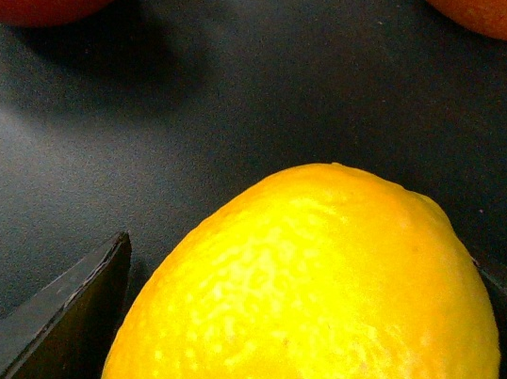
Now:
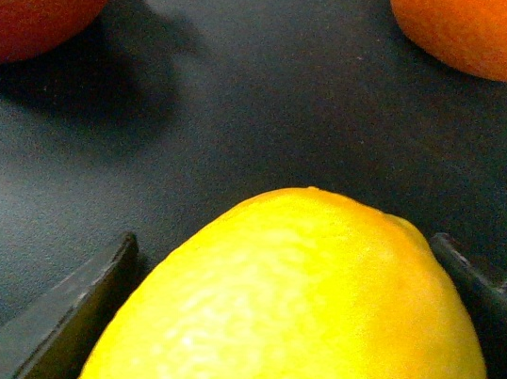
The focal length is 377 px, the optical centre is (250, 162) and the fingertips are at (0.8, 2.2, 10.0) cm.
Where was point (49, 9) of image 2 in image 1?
out of view
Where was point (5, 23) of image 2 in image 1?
out of view
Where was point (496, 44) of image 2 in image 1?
out of view
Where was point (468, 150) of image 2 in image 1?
[486, 108]
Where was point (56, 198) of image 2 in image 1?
[100, 151]
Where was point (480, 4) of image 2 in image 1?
out of view
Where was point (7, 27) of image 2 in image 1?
out of view
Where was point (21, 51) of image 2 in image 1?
[70, 11]
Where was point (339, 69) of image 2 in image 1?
[361, 33]
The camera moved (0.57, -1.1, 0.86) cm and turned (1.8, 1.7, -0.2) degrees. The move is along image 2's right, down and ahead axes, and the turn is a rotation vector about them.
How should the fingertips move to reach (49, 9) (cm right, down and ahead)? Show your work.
In image 1: out of view, so can't triangulate
Depth ≈ 9.3 cm
Right of the camera = (x - centre x) * depth / focal length = (49 - 250) * 9.3 / 377 = -5.0 cm
Down from the camera = (y - centre y) * depth / focal length = (9 - 162) * 9.3 / 377 = -3.8 cm
Offset = (right, down, depth) - fingertips = (-5.0, -3.8, 9.3) - (0.8, 2.2, 10.0) = (-5.8, -6.0, -0.7) cm
Between the fingers? no
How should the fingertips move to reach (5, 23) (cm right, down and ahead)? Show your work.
In image 1: out of view, so can't triangulate
Depth ≈ 8.8 cm
Right of the camera = (x - centre x) * depth / focal length = (5 - 250) * 8.8 / 377 = -5.7 cm
Down from the camera = (y - centre y) * depth / focal length = (23 - 162) * 8.8 / 377 = -3.2 cm
Offset = (right, down, depth) - fingertips = (-5.7, -3.2, 8.8) - (0.8, 2.2, 10.0) = (-6.5, -5.4, -1.2) cm
Between the fingers? no
